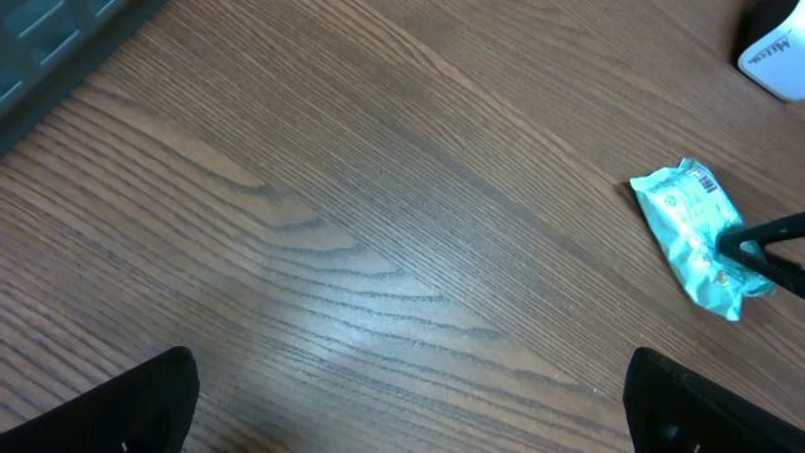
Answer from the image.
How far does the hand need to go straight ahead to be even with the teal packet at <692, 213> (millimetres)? It's 222 millimetres.
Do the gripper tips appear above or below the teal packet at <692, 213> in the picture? In the picture, the gripper tips are below the teal packet at <692, 213>.
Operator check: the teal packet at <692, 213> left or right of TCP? Right.
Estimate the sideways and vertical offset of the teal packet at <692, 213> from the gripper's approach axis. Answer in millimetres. The gripper should go 228 millimetres right and 59 millimetres down.
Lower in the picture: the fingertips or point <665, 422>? In the picture, point <665, 422> appears lower than the fingertips.
